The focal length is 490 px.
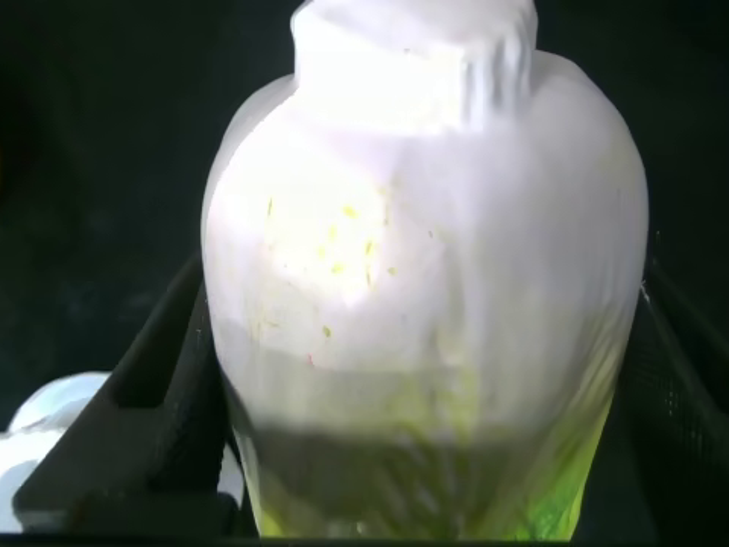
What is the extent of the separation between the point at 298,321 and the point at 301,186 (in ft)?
0.064

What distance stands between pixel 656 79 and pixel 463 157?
0.113 m

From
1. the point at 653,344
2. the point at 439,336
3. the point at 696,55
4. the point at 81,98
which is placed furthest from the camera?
the point at 81,98

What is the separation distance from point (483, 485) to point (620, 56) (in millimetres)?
131

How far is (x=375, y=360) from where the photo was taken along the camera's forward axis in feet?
0.228

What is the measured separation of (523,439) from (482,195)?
0.040 meters

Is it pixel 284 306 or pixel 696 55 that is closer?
pixel 284 306

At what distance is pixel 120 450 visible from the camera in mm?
74

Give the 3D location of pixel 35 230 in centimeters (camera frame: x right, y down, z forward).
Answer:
(-11.9, -1.6, 18.2)

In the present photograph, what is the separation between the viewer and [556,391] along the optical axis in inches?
3.05

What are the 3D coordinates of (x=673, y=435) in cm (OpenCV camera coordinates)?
(5.3, 2.8, 8.2)

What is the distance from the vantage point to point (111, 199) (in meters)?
0.176

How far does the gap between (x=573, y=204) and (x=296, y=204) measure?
4.2 cm

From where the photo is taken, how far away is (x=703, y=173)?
15.5cm

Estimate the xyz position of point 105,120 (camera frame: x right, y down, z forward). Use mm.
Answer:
(-85, -50, 165)

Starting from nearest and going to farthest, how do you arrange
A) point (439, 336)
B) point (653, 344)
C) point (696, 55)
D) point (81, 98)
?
point (439, 336) → point (653, 344) → point (696, 55) → point (81, 98)

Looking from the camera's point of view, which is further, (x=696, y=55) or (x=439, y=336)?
(x=696, y=55)

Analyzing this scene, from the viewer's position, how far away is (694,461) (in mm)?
77

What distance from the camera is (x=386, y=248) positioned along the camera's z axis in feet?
0.221

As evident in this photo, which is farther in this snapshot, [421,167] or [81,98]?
[81,98]

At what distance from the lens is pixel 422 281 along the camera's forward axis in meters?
0.067

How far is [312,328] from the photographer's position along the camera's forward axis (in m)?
0.071

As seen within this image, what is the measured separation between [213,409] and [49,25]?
14.0cm
